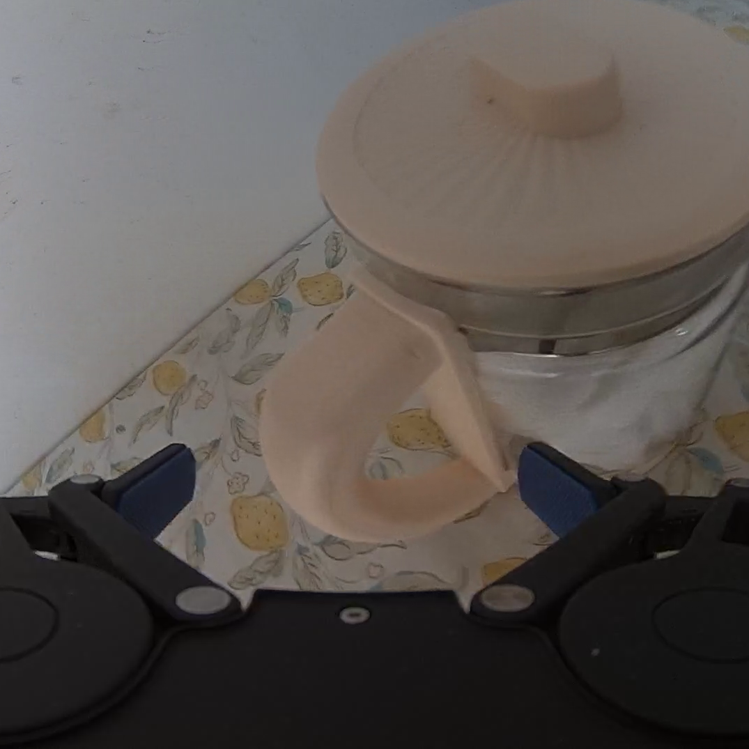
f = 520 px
The side of the image the beige lid must move toward to reach the cream handle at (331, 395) is the left.
the on-screen vertical direction for getting the cream handle to the beige lid is up
